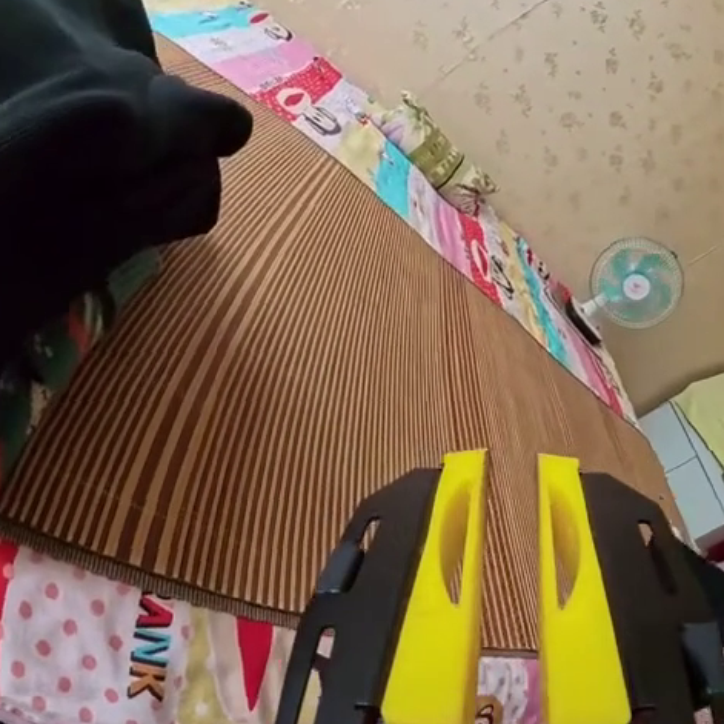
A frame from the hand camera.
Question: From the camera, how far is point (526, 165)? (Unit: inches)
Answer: approximately 73.2 in

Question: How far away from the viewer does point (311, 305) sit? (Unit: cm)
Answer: approximately 66.1 cm

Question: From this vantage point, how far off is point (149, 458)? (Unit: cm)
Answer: approximately 36.1 cm

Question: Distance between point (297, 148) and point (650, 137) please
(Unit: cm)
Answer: approximately 167.2 cm

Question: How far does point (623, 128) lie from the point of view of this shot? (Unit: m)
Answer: approximately 1.648 m

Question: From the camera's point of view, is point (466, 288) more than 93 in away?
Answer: nope

